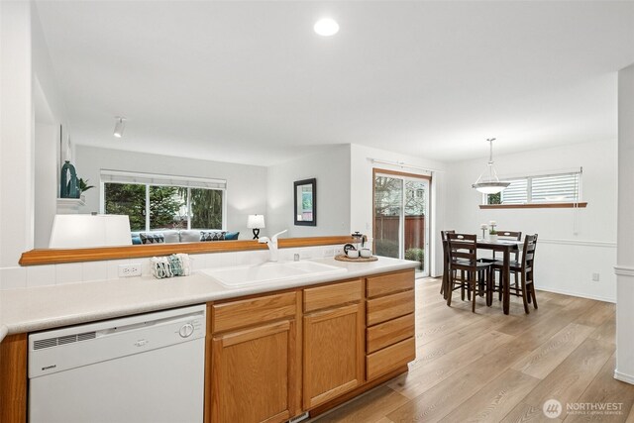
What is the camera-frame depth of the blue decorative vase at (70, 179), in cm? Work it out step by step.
Opposite edges: (68, 160), (68, 198)
Real span across the line of sight ≈ 29.9 cm
Span in pixels = 198 − 160 = 38 px
Focal length ≈ 300 px
Depth = focal length × real span ÷ span in pixels = 300 × 29.9 ÷ 38 = 236.1 cm
